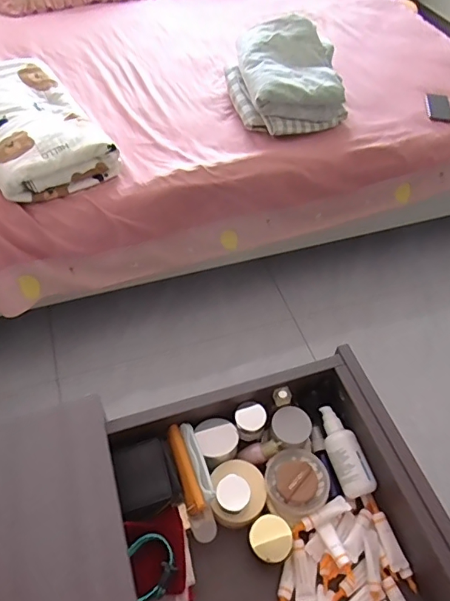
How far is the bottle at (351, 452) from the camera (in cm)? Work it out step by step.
Opposite edges: (325, 405), (363, 496)
True size ~ 13.0 cm
Size in pixels = sqrt((363 - 325)**2 + (496 - 405)**2) = 99 px
Focal length ~ 470 px
Depth = focal length * true size / size in pixels = 470 * 13.0 / 99 = 61.7 cm
